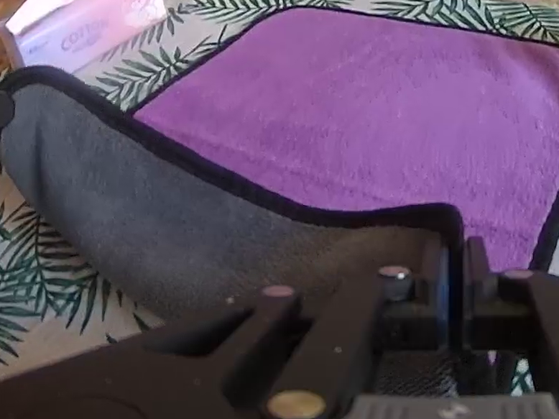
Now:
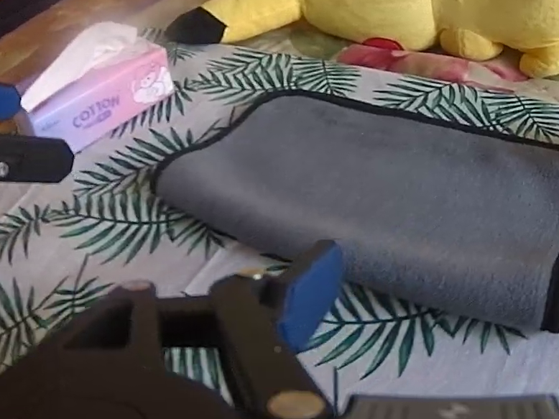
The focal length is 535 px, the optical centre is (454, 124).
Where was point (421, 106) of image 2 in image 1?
[420, 14]
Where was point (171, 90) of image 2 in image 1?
[164, 14]
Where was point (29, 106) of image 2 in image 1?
[17, 29]
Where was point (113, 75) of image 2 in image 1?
out of view
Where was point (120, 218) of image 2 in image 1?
hidden
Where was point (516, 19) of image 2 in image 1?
out of view
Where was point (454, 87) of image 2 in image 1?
out of view
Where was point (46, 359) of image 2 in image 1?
on the gripper
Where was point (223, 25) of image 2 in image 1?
out of view
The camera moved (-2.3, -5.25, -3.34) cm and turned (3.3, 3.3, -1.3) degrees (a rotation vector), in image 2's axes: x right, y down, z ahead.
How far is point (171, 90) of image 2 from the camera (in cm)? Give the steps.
Same point in image 1: (164, 14)
Lens distortion: too large to triangulate
Estimated depth ≈ 47.0 cm
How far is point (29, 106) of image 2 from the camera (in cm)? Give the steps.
Same point in image 1: (17, 29)
Lens distortion: too large to triangulate
Estimated depth ≈ 33.4 cm
